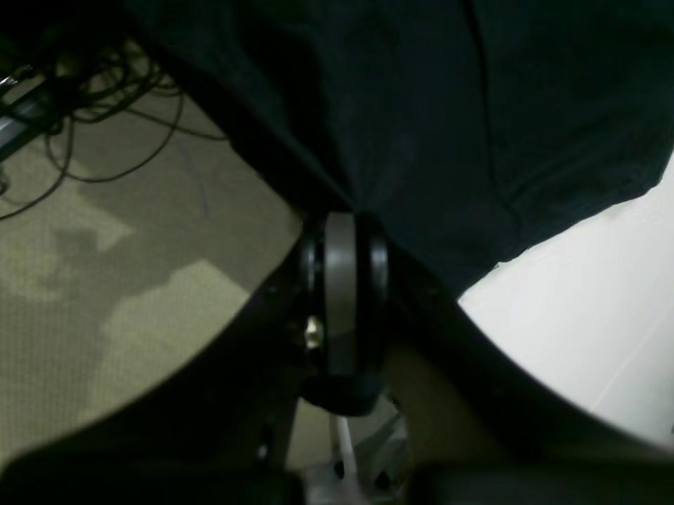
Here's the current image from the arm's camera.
Depth estimate for pixel (602, 142), please. In mm, please. Just the number. -> 237
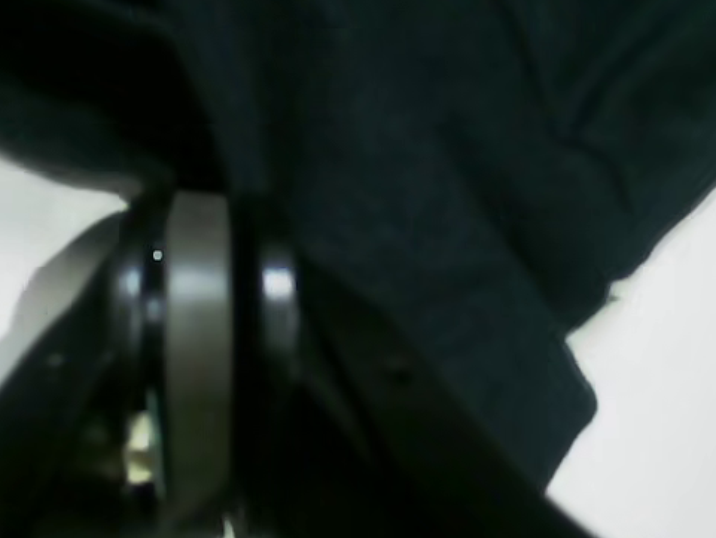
Depth estimate for pixel (216, 246), please. In mm, please. Just the number. -> 96
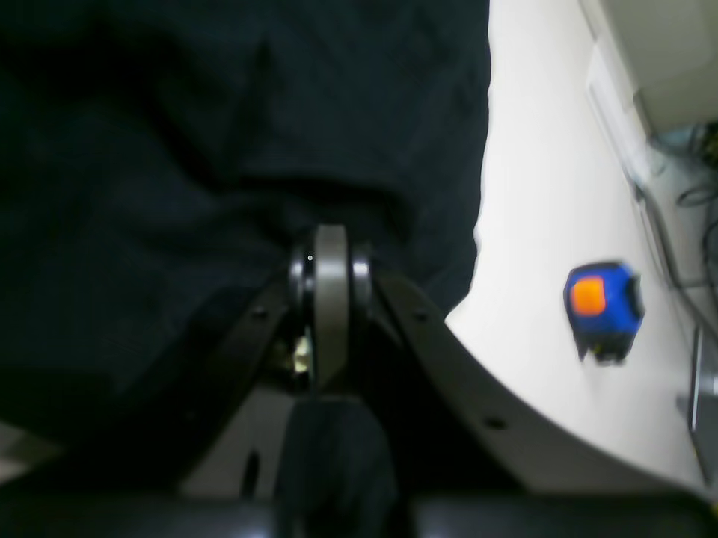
Depth estimate for pixel (583, 138), please. In mm, please. Just the number. -> 477
